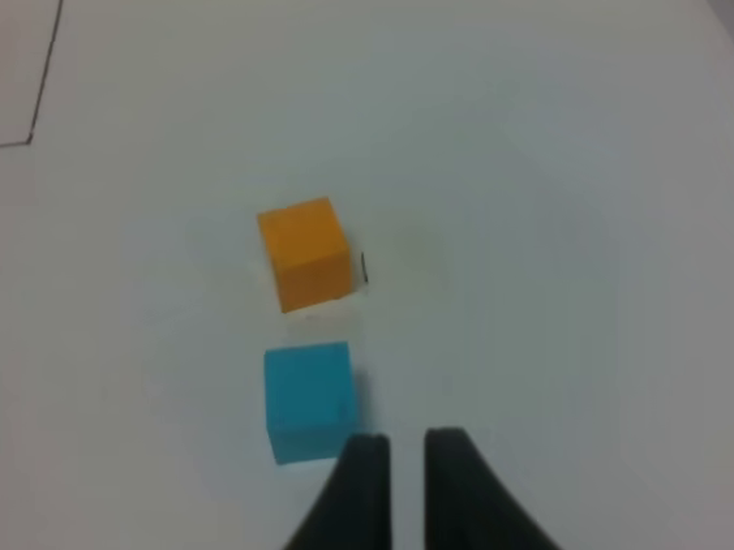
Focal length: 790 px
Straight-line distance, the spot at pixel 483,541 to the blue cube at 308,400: 27.1 cm.
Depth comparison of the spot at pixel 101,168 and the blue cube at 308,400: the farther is the spot at pixel 101,168.
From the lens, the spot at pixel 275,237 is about 40.6 cm away.
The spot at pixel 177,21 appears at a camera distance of 58.7 cm.
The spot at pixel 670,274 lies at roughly 43.7 cm from the camera.
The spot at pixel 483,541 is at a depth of 8.5 cm.
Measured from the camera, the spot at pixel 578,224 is 46.1 cm away.
